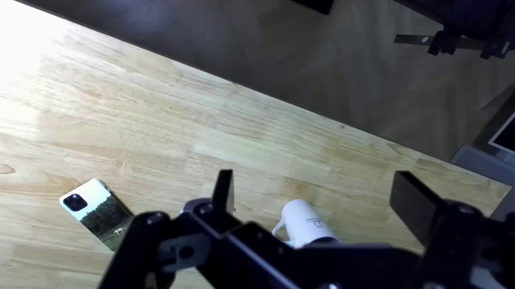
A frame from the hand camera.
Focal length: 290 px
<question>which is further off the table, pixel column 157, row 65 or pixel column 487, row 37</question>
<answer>It's pixel column 487, row 37.</answer>
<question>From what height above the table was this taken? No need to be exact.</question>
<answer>The camera is at 49 cm.</answer>
